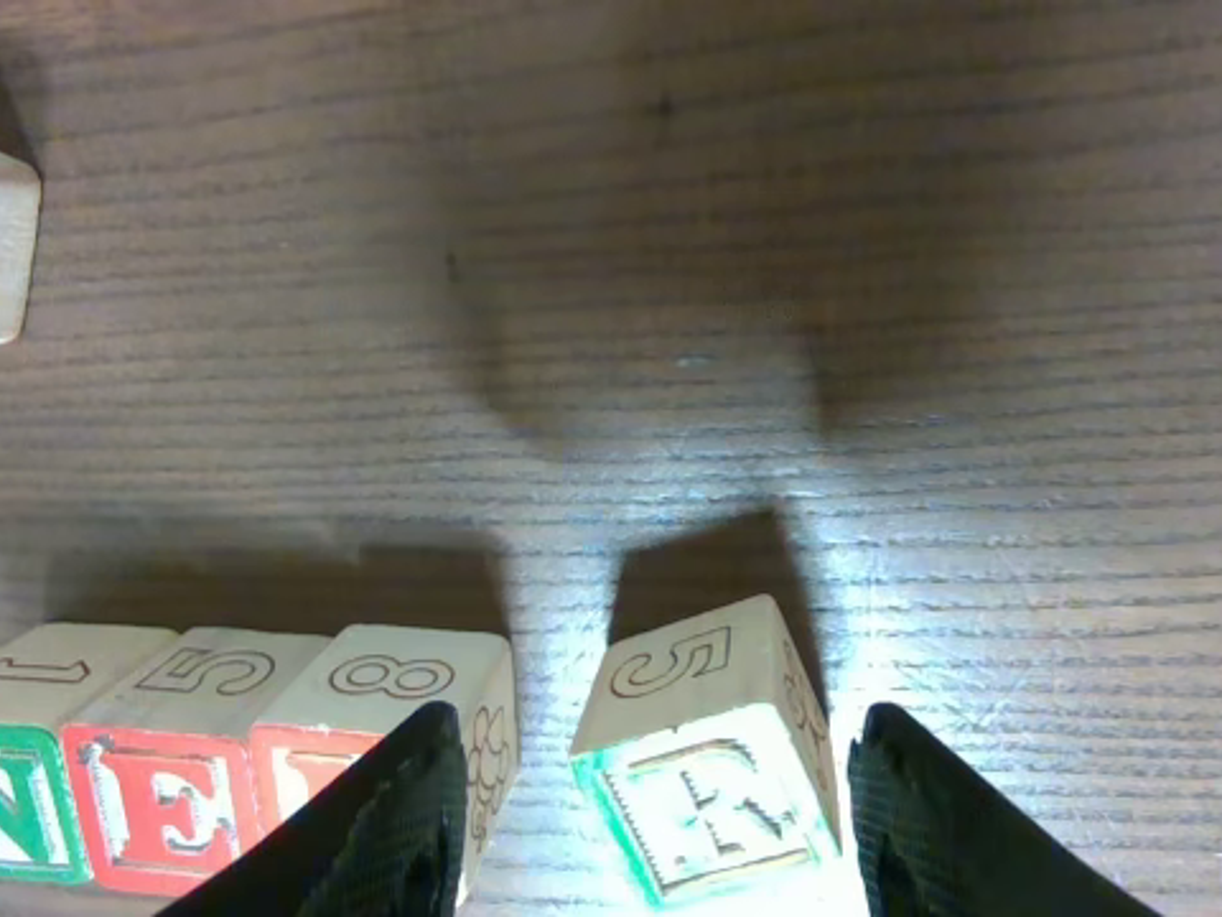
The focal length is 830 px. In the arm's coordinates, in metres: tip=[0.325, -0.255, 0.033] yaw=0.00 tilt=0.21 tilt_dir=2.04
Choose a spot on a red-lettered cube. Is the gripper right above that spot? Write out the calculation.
Red-lettered cube: pixel (154, 742)
Spot straight below the gripper: (659, 651)
Error right in the image ~ -0.072 m
Error up in the image ~ -0.014 m
Image right, in the arm's axes = (cos(yaw), sin(yaw)) = (cos(0.00), sin(0.00)) = (1.000, 0.000)
Image up, in the arm's axes = (-sin(yaw), cos(yaw)) = (0.000, 1.000)
Move = error right * image right + error up * image up = -0.072 * (1.000, 0.000) + (-0.014) * (0.000, 1.000) = (-0.072, -0.014) m
New position = tip + move = (0.325, -0.255) + (-0.072, -0.014) = (0.253, -0.269) m
Length of the move = sqrt((-0.072)**2 + (-0.014)**2) = 0.073 m
Lined up (within 0.02 m)? 0.073 >= 0.02, so no
